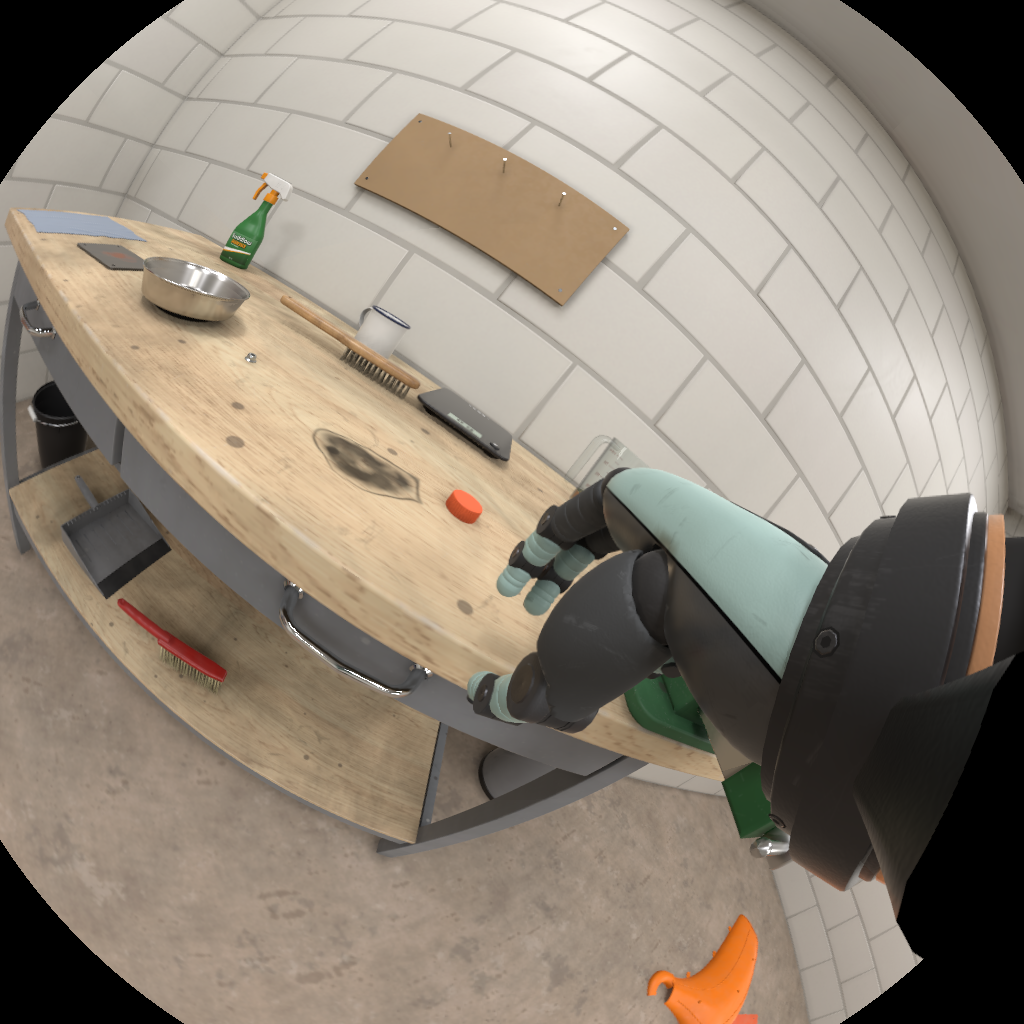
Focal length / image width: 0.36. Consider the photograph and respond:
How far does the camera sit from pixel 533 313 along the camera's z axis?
702 millimetres

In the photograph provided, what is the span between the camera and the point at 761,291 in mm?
637

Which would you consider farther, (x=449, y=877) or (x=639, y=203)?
(x=449, y=877)

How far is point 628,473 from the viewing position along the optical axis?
0.112 meters

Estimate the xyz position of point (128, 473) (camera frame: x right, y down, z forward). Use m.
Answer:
(-0.393, -0.039, 0.226)

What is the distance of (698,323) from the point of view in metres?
0.688

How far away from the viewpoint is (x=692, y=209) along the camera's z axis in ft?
1.888

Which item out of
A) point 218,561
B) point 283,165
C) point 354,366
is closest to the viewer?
point 218,561

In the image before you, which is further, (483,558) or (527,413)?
(527,413)

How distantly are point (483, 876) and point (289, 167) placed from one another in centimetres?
202.8

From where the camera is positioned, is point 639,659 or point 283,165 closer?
point 639,659

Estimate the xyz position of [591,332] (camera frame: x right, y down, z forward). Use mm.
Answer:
(172, -387, 714)

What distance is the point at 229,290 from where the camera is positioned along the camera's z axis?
1.002ft

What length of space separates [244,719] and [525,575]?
29.34 inches

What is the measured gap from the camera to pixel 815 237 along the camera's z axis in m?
0.546

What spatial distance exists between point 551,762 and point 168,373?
20.48 inches

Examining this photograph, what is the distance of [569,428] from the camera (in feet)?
2.615

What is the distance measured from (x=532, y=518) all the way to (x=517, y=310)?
500 millimetres

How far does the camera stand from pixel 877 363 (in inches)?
25.86

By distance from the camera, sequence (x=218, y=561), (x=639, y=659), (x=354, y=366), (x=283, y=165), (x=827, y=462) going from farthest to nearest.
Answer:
(x=827, y=462), (x=283, y=165), (x=354, y=366), (x=218, y=561), (x=639, y=659)

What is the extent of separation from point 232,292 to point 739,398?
3.311 feet

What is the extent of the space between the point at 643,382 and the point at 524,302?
0.315 meters

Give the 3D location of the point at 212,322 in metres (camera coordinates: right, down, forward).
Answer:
(-0.341, -0.216, 0.279)
